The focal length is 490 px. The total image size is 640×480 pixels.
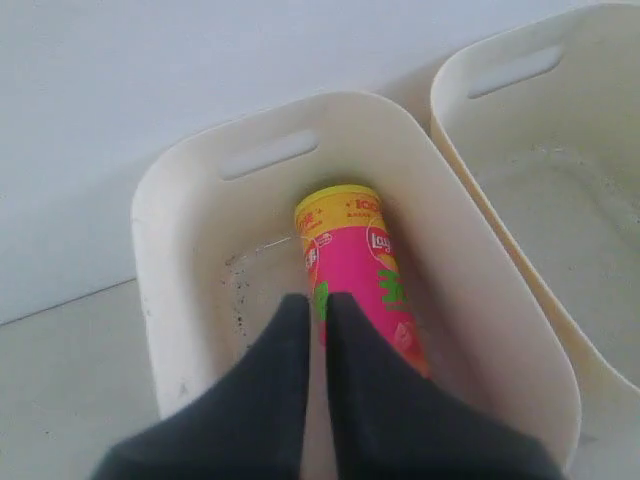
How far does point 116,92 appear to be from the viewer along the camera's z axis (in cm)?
28.2

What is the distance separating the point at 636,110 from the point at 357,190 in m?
0.205

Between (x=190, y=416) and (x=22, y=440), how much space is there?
410mm

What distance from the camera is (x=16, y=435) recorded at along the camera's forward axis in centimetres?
38.7

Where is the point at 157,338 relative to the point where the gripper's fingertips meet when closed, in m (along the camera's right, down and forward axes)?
(-0.085, 0.031, 0.136)

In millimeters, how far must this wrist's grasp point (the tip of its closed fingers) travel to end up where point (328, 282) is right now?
216

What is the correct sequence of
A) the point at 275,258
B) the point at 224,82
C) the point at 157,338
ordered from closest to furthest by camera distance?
the point at 157,338, the point at 224,82, the point at 275,258

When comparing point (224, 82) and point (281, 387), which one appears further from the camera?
point (224, 82)

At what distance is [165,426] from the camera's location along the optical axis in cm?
6.3

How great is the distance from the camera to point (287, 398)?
0.233ft

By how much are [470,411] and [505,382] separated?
0.229 meters

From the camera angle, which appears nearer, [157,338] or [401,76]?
[157,338]

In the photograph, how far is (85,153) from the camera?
1.018ft

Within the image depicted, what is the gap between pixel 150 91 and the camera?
0.289m

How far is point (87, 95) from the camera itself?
0.909 feet

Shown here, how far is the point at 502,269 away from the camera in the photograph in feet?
0.820

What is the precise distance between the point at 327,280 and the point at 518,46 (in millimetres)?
203

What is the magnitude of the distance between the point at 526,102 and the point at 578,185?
0.089 meters

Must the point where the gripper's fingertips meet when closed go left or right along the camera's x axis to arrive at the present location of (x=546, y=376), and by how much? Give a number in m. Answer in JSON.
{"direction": "right", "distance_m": 0.102}

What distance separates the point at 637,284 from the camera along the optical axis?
0.368 m

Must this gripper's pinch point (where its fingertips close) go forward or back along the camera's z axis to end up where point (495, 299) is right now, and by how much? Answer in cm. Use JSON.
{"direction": "forward", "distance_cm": 14.2}

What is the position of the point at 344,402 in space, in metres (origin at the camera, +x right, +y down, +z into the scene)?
(0.004, 0.030, 0.080)

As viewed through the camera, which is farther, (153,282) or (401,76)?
(401,76)

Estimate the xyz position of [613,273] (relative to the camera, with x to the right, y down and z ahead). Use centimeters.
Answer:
(22.3, 4.2, 37.5)

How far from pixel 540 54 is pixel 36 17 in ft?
1.019

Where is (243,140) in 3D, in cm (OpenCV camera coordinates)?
(-5.0, -5.2, 33.1)

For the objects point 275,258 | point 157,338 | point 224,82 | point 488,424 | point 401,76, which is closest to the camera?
point 488,424
